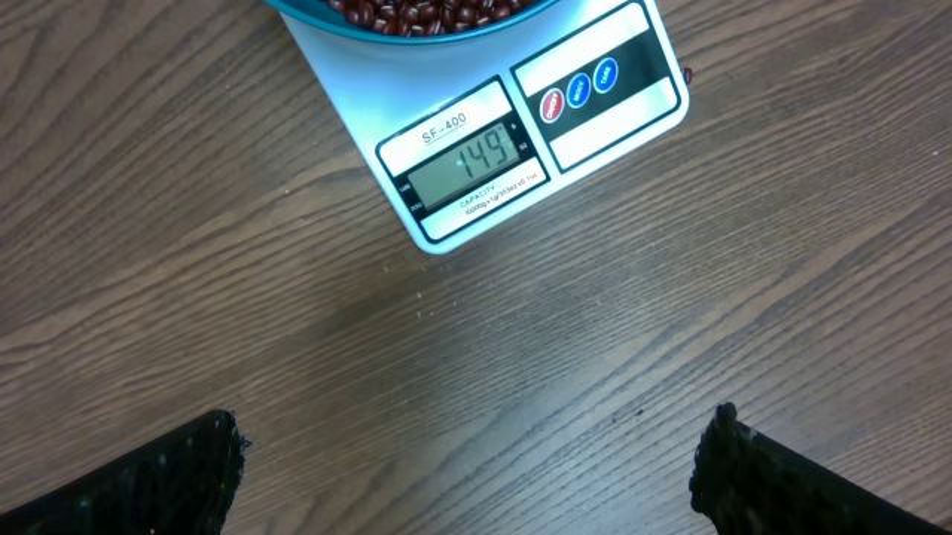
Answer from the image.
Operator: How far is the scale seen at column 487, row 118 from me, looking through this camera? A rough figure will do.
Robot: Approximately 229 millimeters
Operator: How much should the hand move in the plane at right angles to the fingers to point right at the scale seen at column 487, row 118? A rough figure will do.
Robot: Right 4 millimeters, then up 36 millimeters
